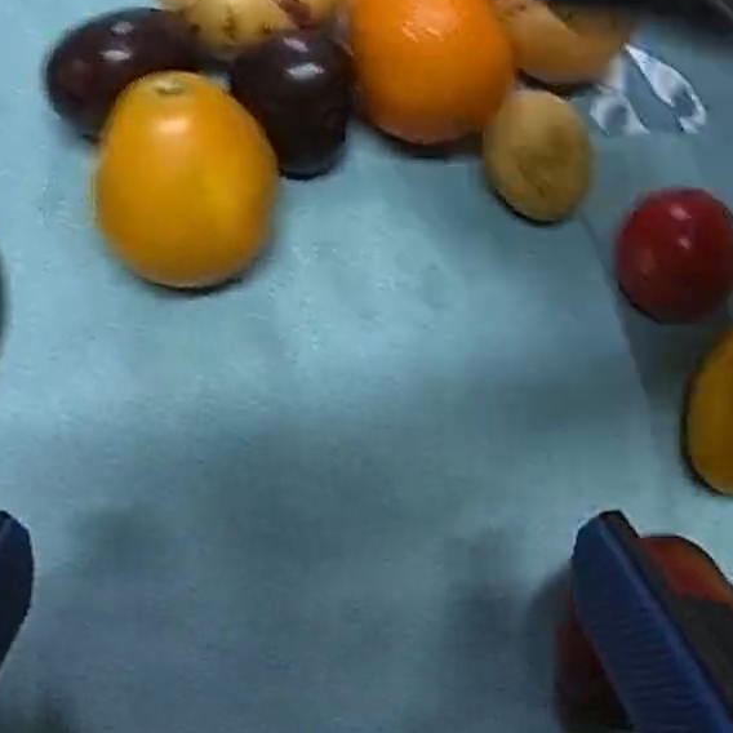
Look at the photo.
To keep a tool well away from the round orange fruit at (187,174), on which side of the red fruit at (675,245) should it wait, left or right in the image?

right

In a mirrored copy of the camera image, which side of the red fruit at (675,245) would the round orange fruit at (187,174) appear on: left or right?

right

